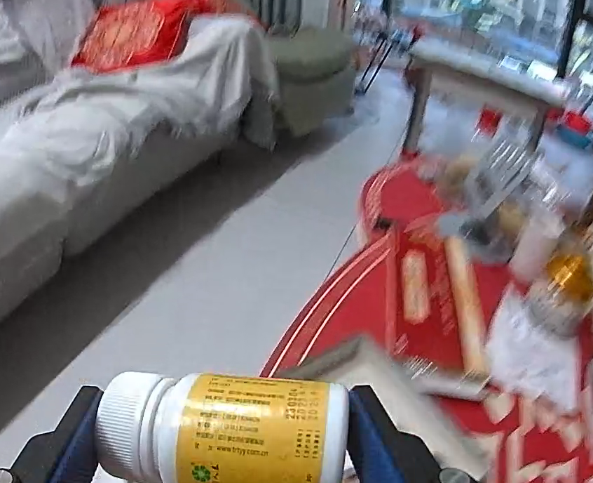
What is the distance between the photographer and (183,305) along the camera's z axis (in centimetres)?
109.5

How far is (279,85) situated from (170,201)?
625 millimetres

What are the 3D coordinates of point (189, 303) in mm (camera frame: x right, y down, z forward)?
(-279, 162, 1099)

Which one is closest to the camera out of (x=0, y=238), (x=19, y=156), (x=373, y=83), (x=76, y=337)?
(x=0, y=238)

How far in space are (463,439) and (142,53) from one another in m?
1.354

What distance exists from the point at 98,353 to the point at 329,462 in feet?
3.216

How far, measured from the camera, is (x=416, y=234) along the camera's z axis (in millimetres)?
664

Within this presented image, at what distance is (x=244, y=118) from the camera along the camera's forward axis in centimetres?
160.5

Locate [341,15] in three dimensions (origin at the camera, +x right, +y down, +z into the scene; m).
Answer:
(0.354, -1.536, 2.661)

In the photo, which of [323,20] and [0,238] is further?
[323,20]

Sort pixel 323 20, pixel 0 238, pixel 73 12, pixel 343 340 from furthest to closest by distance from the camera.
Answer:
1. pixel 323 20
2. pixel 73 12
3. pixel 0 238
4. pixel 343 340

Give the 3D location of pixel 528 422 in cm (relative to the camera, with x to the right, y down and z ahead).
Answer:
(28.5, 20.1, 42.7)

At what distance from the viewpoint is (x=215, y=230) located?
1.373 metres

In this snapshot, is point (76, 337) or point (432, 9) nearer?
point (76, 337)

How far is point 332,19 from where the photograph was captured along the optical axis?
259.9 centimetres

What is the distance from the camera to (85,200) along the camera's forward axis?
895 millimetres

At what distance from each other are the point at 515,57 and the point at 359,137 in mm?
2344

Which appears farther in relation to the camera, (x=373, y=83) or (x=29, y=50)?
(x=373, y=83)

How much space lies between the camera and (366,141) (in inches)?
87.23

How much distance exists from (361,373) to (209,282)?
2.584ft

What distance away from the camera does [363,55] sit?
3.338 metres

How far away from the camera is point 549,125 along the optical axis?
334.7 centimetres

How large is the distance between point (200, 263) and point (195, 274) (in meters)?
0.052
